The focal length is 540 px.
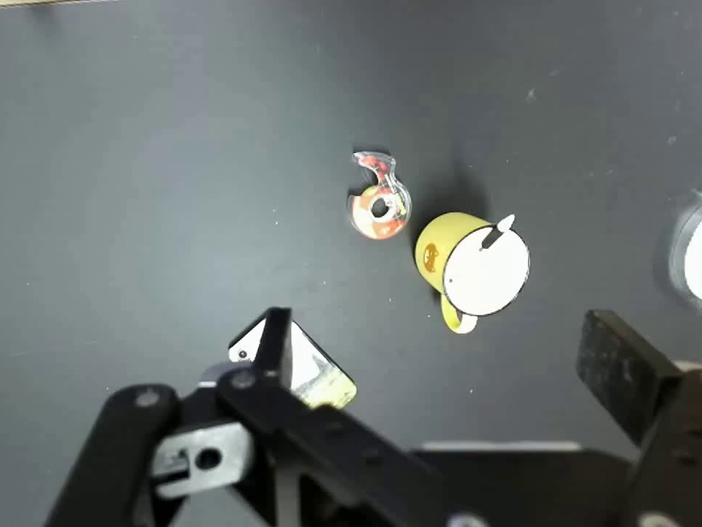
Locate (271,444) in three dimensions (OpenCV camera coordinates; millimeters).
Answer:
(-14, 32, 95)

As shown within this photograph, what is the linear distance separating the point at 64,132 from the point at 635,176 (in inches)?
24.86

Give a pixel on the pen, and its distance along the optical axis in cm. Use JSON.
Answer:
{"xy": [499, 230], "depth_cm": 51.4}

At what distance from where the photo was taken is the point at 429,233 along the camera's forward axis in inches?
22.70

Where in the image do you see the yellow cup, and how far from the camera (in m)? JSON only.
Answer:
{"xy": [442, 244], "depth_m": 0.540}

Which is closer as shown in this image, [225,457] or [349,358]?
[225,457]

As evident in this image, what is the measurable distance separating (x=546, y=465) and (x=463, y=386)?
613mm

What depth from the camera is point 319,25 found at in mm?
500

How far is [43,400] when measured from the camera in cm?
52.7

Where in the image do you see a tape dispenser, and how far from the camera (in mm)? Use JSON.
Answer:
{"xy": [382, 202], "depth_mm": 565}

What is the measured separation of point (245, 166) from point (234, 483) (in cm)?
43.5

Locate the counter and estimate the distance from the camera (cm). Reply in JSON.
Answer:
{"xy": [88, 183], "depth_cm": 48.1}

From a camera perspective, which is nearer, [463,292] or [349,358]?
[463,292]

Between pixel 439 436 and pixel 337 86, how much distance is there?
451mm

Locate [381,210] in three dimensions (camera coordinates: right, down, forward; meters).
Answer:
(0.032, -0.056, 0.568)

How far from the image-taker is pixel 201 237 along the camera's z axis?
52.6 cm

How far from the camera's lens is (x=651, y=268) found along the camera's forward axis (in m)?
0.721

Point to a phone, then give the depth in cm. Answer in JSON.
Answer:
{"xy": [314, 366], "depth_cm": 60.3}

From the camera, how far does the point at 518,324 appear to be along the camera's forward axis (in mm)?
680

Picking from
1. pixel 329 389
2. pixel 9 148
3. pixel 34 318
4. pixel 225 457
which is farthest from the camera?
pixel 329 389

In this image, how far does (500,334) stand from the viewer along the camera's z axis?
0.676 metres

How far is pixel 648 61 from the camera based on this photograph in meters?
0.621
